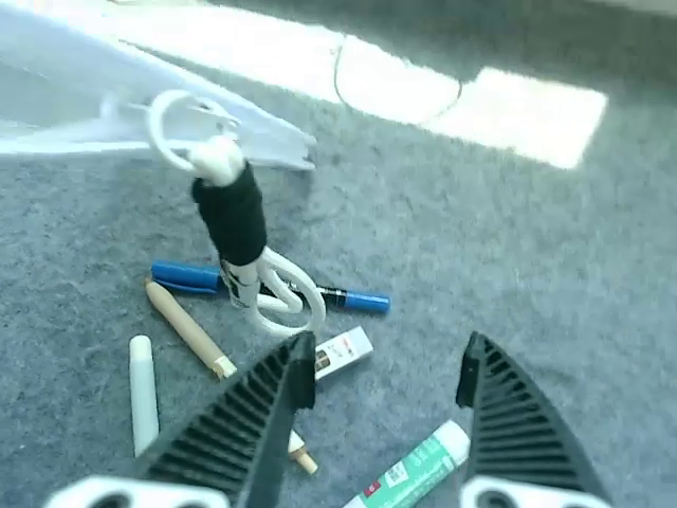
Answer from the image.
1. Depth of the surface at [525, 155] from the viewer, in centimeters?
approx. 32.6 centimeters
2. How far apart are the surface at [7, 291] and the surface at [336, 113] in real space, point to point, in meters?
approx. 0.234 meters
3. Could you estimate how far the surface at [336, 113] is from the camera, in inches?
approx. 13.3 inches
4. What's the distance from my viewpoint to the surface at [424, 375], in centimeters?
approx. 26.3 centimeters
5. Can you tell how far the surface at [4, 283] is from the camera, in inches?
approx. 11.1 inches
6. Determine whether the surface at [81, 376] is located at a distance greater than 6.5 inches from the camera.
yes
